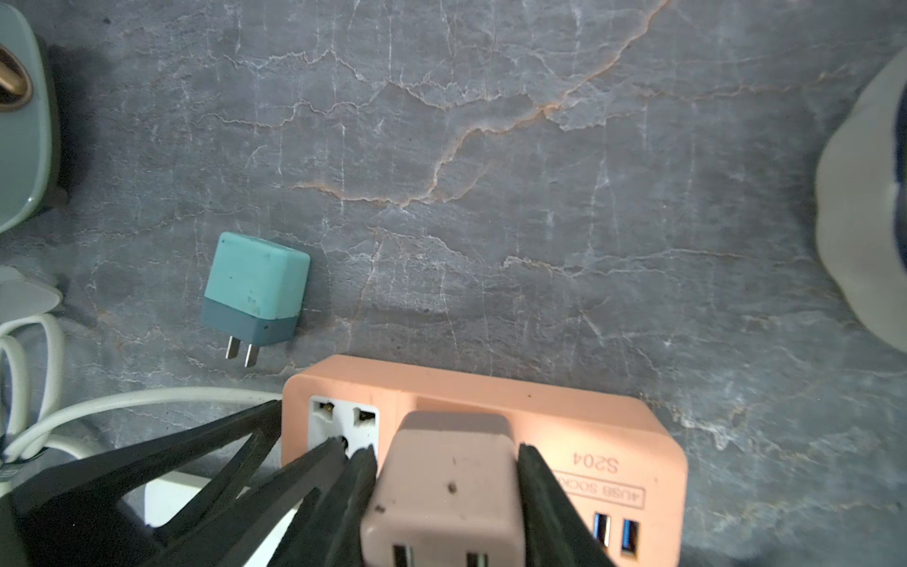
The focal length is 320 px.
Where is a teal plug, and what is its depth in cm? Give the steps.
Pixel: (260, 272)
Edges: (242, 341), (268, 241)
Size in the image = sqrt((268 - 242)**2 + (341 - 241)**2) = 103 px
Actual size ~ 4.7 cm
Distance from the camera = focal length * actual size / size in the image = 320 * 4.7 / 103 = 14.6 cm
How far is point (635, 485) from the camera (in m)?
0.108
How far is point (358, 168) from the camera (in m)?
0.168
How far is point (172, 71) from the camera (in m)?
0.198
